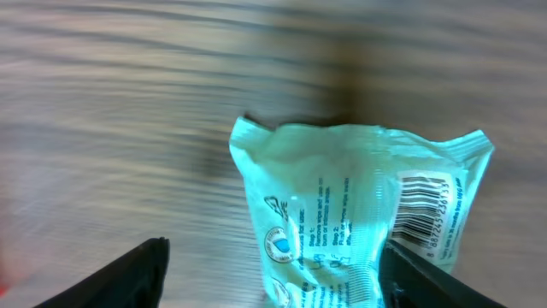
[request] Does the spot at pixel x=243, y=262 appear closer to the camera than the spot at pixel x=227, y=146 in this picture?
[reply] no
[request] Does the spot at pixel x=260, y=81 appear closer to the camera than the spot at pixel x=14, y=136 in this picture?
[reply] yes
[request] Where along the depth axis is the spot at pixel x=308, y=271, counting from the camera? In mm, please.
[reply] 96 mm
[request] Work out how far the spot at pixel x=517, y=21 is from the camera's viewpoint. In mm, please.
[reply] 84 mm
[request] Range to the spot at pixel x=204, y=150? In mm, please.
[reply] 115 mm
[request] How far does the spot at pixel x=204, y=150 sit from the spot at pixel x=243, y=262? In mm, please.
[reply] 59 mm
